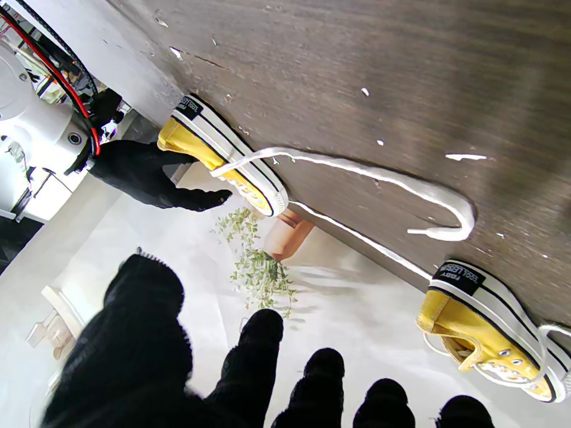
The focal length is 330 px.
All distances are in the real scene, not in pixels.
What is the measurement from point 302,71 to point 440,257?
0.663 feet

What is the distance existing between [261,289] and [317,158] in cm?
41.6

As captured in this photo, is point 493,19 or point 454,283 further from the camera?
point 454,283

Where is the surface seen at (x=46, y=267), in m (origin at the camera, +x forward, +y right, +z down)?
(0.868, -0.617, 0.139)

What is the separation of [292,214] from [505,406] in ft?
1.481

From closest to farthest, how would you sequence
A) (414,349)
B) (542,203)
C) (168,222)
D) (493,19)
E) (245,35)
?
(493,19), (542,203), (245,35), (414,349), (168,222)

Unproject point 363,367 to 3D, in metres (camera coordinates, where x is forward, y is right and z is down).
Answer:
(0.489, 0.122, 0.239)

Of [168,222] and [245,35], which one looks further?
[168,222]

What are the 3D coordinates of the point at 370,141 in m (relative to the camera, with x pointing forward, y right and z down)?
(0.189, 0.050, -0.042)

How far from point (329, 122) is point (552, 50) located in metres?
0.135

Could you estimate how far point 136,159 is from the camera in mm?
417

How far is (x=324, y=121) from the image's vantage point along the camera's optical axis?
208 millimetres

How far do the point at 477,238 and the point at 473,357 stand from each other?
119 millimetres

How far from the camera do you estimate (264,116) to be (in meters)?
0.275

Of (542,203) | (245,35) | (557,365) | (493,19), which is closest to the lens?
(493,19)

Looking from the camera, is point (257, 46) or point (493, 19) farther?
point (257, 46)

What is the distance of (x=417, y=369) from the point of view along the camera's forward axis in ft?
1.486

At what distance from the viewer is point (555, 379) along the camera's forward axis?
10.10 inches

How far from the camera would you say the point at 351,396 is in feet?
1.570

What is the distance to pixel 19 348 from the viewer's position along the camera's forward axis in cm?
80.4

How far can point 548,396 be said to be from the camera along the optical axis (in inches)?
11.32

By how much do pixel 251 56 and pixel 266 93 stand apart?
1.39 inches

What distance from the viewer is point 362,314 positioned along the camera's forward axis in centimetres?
52.4
